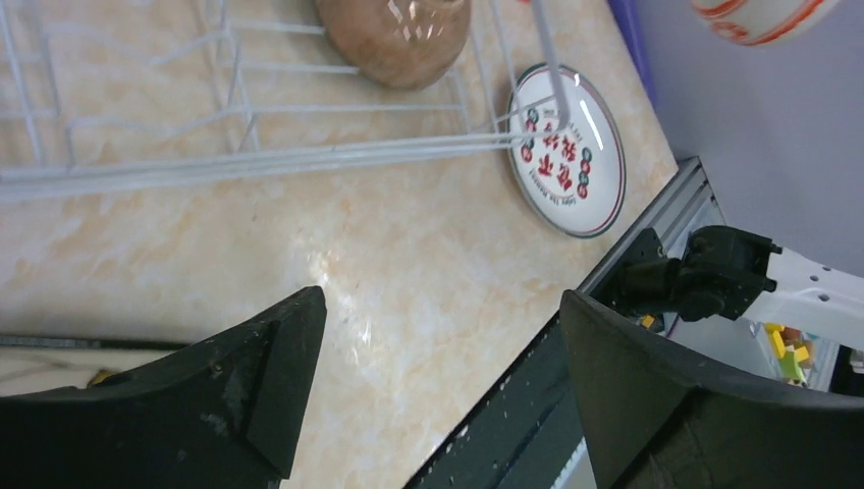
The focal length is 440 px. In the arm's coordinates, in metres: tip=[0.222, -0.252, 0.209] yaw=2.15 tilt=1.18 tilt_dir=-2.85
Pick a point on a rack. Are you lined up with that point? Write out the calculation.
Rack: at (127, 117)
Where the gripper would land, going straight down: (282, 322)
Gap right in the image ~ -0.106 m
Gap up in the image ~ 0.122 m
Image right, in the arm's axes = (cos(yaw), sin(yaw)) = (cos(2.15), sin(2.15)) = (-0.547, 0.837)
Image up, in the arm's axes = (-sin(yaw), cos(yaw)) = (-0.837, -0.547)
Move = gap right * image right + gap up * image up = -0.106 * (-0.547, 0.837) + 0.122 * (-0.837, -0.547) = (-0.044, -0.155) m
New position = tip + move = (0.222, -0.252) + (-0.044, -0.155) = (0.178, -0.407) m
Length of the move = sqrt((-0.044)**2 + (-0.155)**2) = 0.161 m
Lined up (within 0.02 m)? 0.161 >= 0.02, so no
